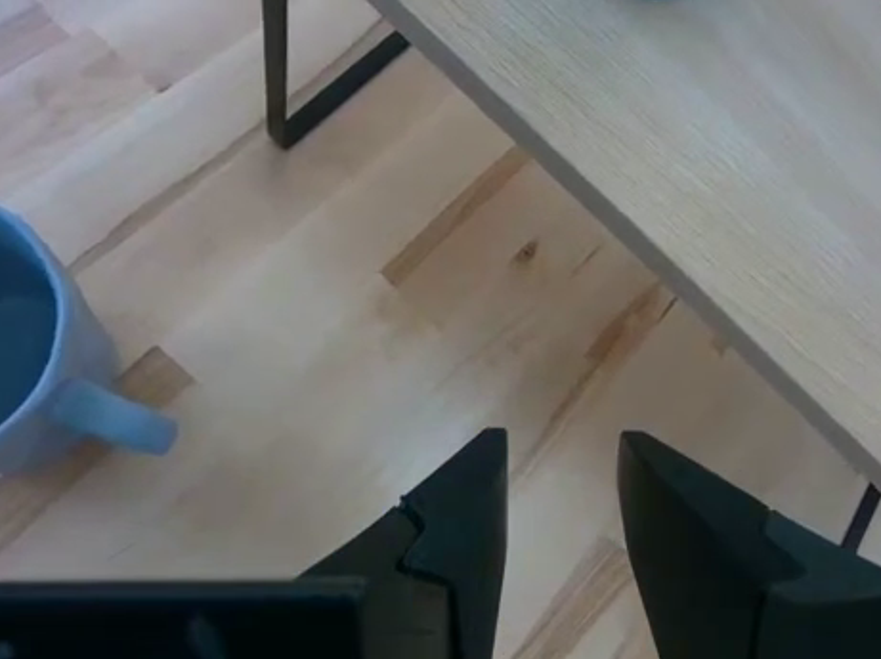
Operator: How far left/right must the TCP travel to sit in line with the mug, in cm? Round it.
Robot: 22 cm to the left
Operator: Forward gap along the gripper's pointing direction between gripper tips and the mug, in cm? Round it.
Robot: Approximately 14 cm
